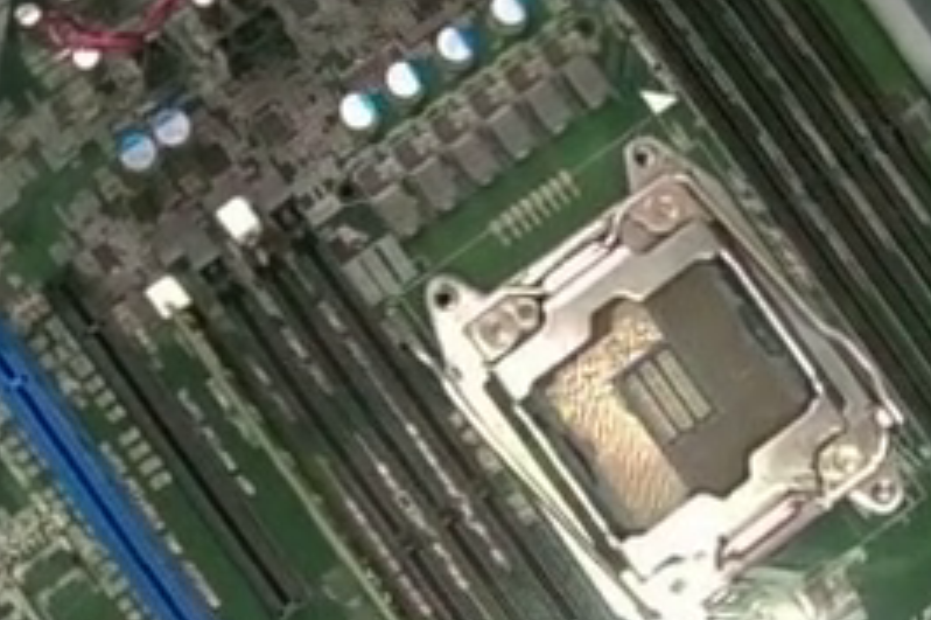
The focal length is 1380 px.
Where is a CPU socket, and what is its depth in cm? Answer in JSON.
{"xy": [649, 369], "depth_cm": 31.5}
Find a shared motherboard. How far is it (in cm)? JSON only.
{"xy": [509, 345], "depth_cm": 31.0}
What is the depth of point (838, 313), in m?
0.32
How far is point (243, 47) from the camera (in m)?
0.31
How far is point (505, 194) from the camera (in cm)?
31.7
